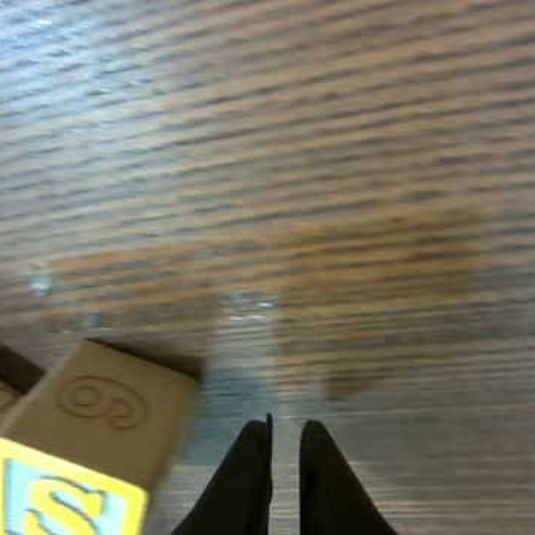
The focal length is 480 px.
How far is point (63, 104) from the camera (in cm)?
8.5
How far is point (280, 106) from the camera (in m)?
0.080
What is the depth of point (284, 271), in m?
0.093
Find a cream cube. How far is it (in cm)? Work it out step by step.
Pixel: (83, 443)
Opposite edges: (3, 423), (158, 479)
Size in the image = √((158 - 3)² + (479 - 423)²) = 165 px
True size ≈ 2.9 cm
Depth = focal length × true size / size in the image = 480 × 2.9 / 165 = 8.4 cm
